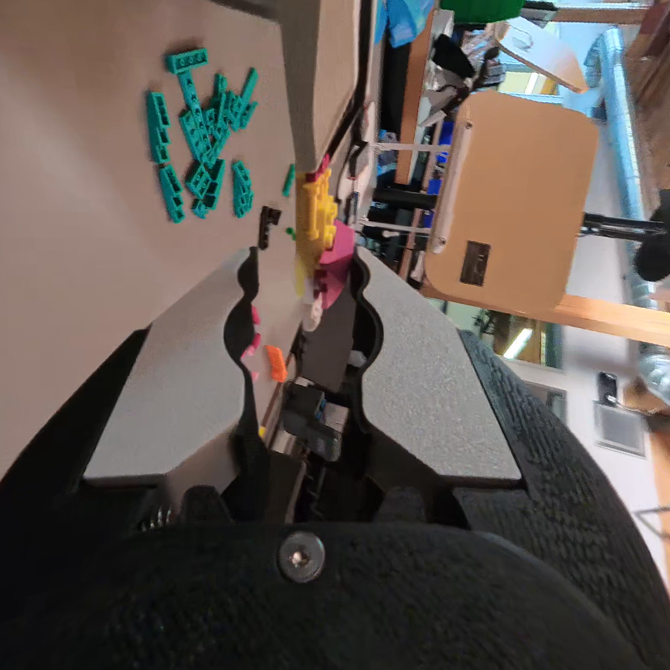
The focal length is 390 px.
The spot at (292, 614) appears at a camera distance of 5 centimeters.
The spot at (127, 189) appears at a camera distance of 18 centimeters.
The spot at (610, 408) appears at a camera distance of 395 centimeters.
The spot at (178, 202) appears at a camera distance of 21 centimeters.
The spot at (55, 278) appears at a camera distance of 15 centimeters.
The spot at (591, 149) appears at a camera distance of 64 centimeters.
